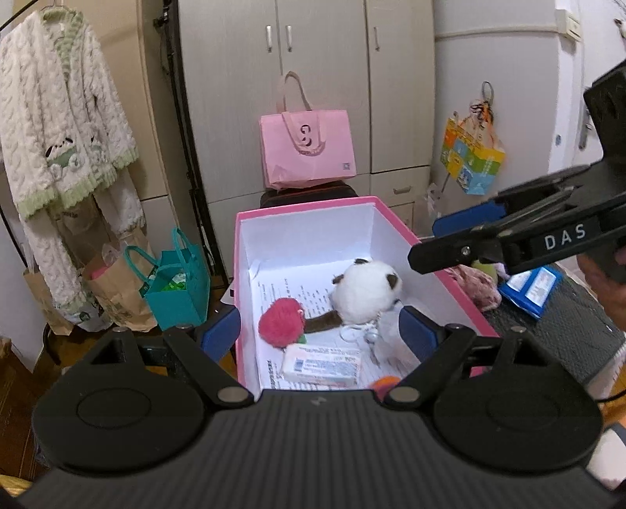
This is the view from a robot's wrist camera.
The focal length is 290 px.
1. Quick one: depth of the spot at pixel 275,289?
41.4 centimeters
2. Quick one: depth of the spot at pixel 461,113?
103.4 centimeters
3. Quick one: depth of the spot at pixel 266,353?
31.8 centimeters
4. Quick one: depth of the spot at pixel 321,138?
97.7 centimeters
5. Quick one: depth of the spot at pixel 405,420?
4.9 centimeters
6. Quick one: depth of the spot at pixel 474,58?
84.9 centimeters
